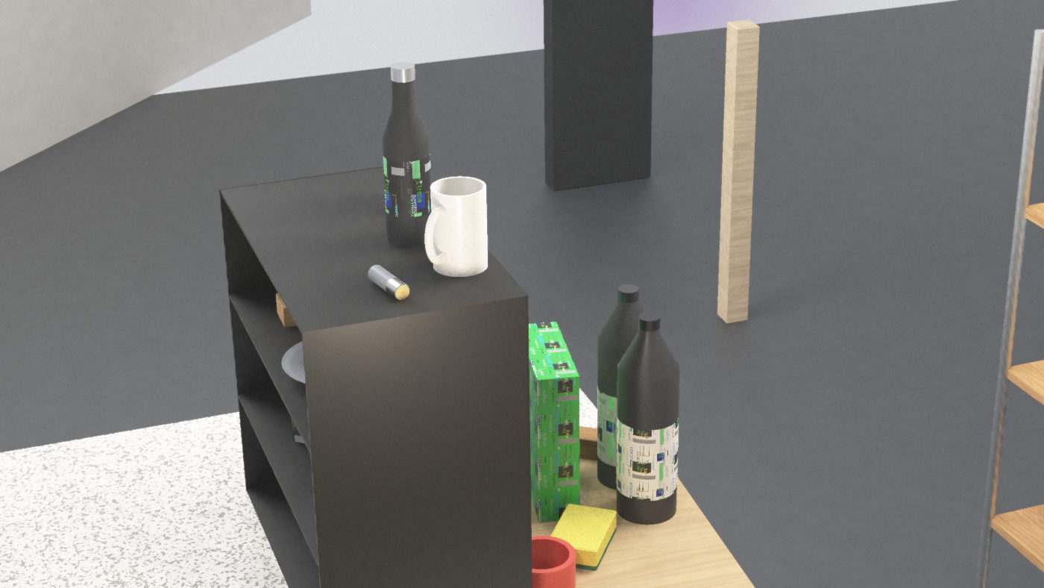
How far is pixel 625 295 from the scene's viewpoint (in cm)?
261.2

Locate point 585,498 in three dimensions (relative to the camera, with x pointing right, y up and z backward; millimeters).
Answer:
(94, -302, -2696)

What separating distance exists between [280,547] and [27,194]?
3.662 m

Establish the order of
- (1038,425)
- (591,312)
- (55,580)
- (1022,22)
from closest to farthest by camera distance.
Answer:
(55,580) → (1038,425) → (591,312) → (1022,22)

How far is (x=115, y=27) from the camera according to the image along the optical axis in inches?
259.23

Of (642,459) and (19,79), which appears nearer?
(642,459)

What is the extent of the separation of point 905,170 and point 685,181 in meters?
0.738

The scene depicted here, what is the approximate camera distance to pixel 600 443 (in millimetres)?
2707

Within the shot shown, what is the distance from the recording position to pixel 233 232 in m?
2.556

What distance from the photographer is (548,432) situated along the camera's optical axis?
101.38 inches

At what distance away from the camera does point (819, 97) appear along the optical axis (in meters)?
6.724

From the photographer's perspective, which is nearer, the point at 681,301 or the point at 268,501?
the point at 268,501

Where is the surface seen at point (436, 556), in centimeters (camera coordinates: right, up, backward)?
(-10.7, -33.0, -229.2)

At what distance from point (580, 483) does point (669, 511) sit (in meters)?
0.165

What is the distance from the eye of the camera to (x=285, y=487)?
2.413 m

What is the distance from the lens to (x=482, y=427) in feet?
7.348

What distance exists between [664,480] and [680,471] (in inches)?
65.83

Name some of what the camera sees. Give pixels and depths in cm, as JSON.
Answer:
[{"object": "battery", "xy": [388, 282], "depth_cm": 218.7}, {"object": "mug", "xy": [458, 227], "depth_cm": 221.5}]
